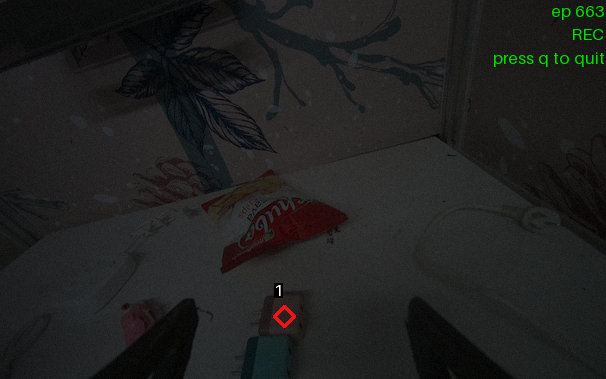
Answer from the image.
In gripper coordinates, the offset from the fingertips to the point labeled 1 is 0.7 in to the left, 5.5 in down and 3.5 in forward.
